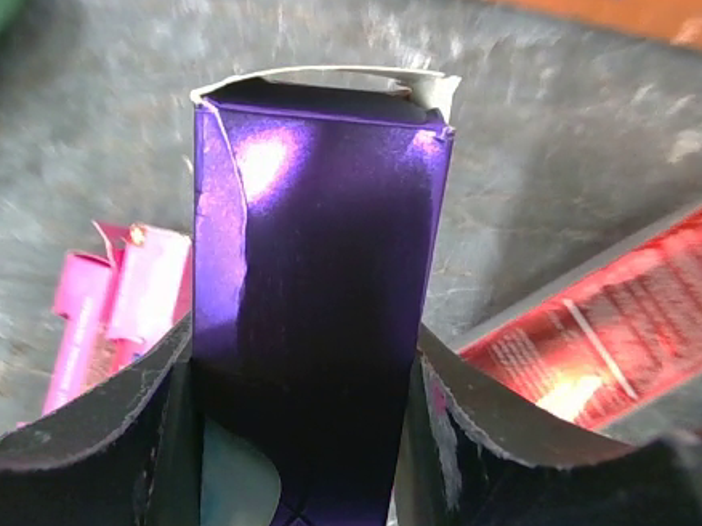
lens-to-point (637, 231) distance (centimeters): 31
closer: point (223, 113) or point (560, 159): point (223, 113)
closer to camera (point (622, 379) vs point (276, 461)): point (276, 461)
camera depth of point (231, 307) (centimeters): 11
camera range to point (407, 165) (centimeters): 10
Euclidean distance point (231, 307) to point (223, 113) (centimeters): 3
